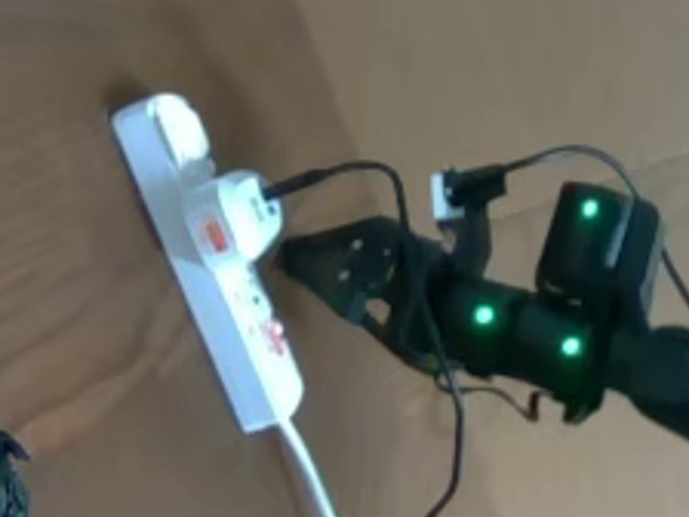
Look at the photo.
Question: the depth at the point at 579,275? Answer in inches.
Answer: ~23.1 inches

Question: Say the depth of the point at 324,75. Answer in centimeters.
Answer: ~100.2 centimeters

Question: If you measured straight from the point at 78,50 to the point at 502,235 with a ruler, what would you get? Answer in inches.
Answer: ~20.5 inches

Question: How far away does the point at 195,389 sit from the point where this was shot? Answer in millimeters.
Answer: ~588 millimeters

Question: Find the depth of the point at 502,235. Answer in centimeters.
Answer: ~99.3 centimeters

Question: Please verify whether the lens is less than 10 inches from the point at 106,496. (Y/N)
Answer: N

